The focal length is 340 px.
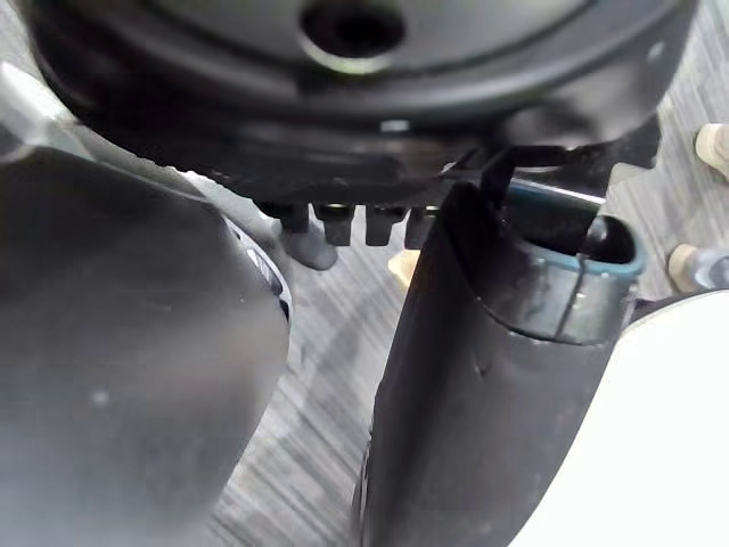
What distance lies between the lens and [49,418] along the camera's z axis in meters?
0.08

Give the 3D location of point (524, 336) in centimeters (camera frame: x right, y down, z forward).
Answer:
(2.0, 0.6, 4.6)

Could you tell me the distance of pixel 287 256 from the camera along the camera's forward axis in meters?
0.59

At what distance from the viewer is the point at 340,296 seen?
638 mm

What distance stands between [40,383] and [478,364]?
0.11 metres

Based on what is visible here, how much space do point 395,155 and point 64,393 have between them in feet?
0.34

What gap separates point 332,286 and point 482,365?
59.1 centimetres

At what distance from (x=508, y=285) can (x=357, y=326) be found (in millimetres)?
622

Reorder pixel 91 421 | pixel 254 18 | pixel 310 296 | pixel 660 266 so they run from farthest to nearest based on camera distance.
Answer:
1. pixel 660 266
2. pixel 310 296
3. pixel 91 421
4. pixel 254 18

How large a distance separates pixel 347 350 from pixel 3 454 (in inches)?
23.62

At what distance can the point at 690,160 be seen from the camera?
818mm

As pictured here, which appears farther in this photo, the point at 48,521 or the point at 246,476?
the point at 246,476

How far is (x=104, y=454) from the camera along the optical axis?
3.78 inches

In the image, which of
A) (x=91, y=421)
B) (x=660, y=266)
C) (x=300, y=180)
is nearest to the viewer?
(x=300, y=180)

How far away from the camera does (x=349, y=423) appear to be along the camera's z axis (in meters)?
0.71

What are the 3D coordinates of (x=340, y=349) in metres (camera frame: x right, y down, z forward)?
(-0.074, 0.107, 0.663)

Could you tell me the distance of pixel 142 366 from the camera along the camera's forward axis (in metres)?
0.11

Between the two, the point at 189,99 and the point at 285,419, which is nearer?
the point at 189,99

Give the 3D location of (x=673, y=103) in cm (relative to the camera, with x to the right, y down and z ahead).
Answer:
(68.3, -44.4, 76.5)

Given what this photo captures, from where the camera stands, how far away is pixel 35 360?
0.09 metres

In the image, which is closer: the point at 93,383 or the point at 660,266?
the point at 93,383

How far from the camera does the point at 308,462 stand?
0.70m

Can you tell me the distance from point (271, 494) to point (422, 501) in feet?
2.52
